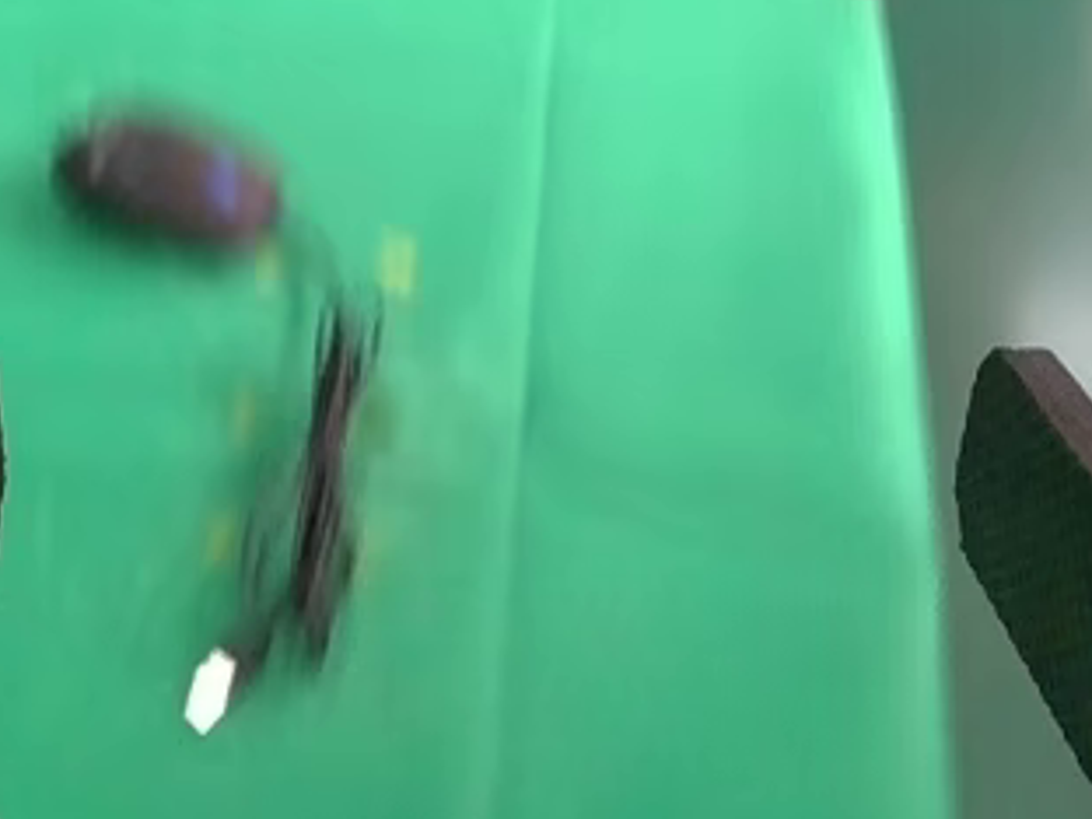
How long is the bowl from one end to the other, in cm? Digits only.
not in frame
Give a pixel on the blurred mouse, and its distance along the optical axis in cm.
column 166, row 176, 62.2cm
